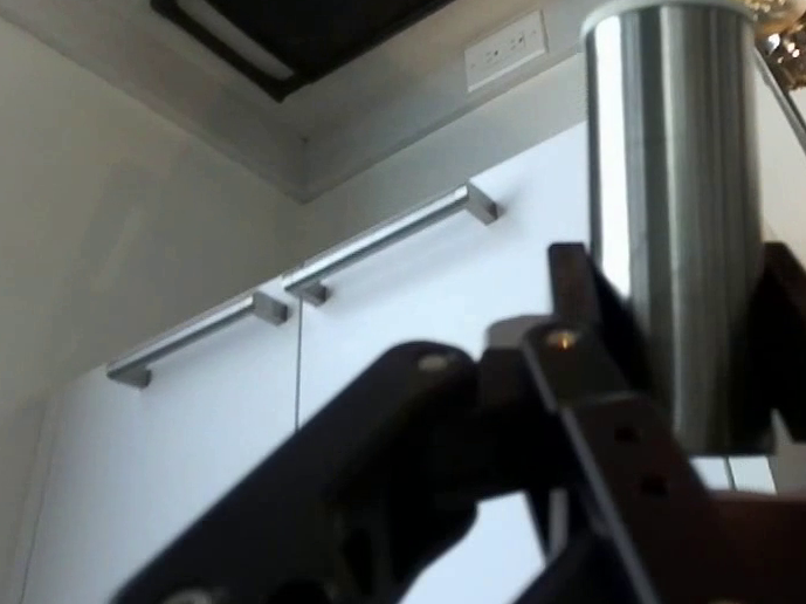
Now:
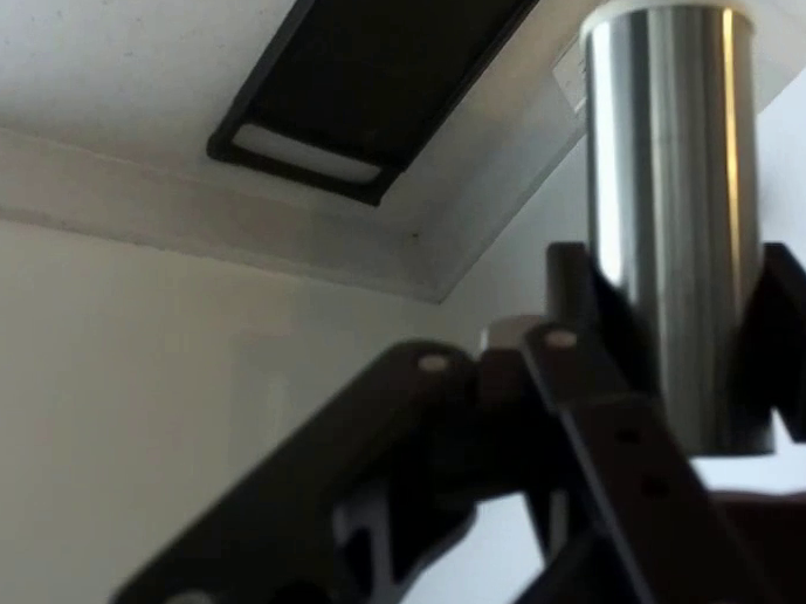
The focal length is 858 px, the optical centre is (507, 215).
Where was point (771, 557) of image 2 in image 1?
on the gripper
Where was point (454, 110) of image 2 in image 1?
[372, 49]
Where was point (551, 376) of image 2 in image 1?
on the gripper
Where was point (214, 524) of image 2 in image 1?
on the gripper
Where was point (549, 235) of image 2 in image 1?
[409, 181]
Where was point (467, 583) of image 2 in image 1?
[220, 389]
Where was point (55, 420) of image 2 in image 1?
out of view
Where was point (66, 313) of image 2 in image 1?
out of view
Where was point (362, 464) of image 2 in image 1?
on the gripper
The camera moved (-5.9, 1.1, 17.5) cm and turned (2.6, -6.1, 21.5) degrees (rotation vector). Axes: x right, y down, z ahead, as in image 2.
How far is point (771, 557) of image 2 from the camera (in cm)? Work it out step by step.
In image 1: it moves with the camera, so can't triangulate
Depth ≈ 8.7 cm
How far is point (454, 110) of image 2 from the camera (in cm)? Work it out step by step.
In image 1: (372, 49)
Lens distortion: small
Corrected for the turn = (372, 49) rotated by (-2.6, 6.1, -21.5) degrees = (420, 133)
Disparity in x = 420 − 454 = -34 px
Pixels from centre = 420 − 507 = -87 px
Depth = (focal length × move right − pixels from centre × move ahead) / disparity = (858 × (-5.9) − (-87) × 17.5) / (-34) = (-5062.2 − (-1522.5)) / (-34) = -3539.7 / (-34) = 104.1 cm
